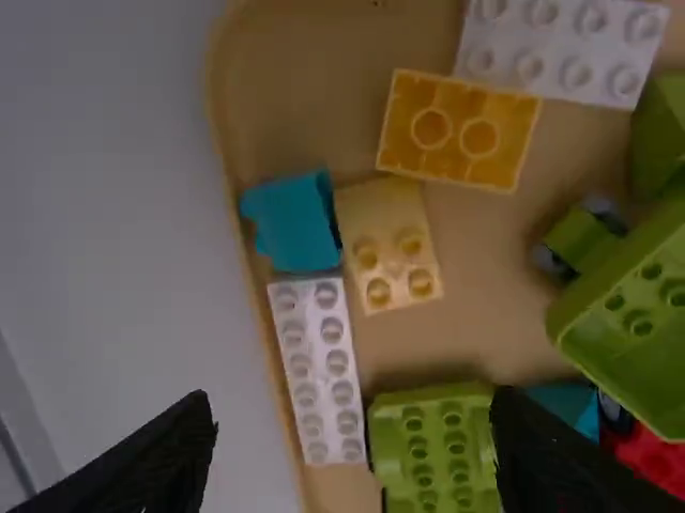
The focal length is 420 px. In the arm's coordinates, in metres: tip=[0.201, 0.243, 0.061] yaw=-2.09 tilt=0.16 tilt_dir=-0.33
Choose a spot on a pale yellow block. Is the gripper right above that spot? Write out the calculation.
Pale yellow block: pixel (387, 244)
Spot straight below the gripper: (358, 297)
Gap right in the image: about 0.011 m
Gap up in the image: about 0.020 m
Image right, in the arm's axes = (cos(yaw), sin(yaw)) = (cos(-2.09), sin(-2.09)) = (-0.496, -0.868)
Image up, in the arm's axes = (-sin(yaw), cos(yaw)) = (0.868, -0.496)
Move = gap right * image right + gap up * image up = 0.011 * (-0.496, -0.868) + 0.020 * (0.868, -0.496) = (0.012, -0.019) m
Goal = tip + move = (0.201, 0.243) + (0.012, -0.019) = (0.213, 0.224) m
Length of the move = sqrt(0.012^2 + (-0.019)^2) = 0.022 m
Lined up (within 0.02 m)? 0.022 >= 0.02, so no
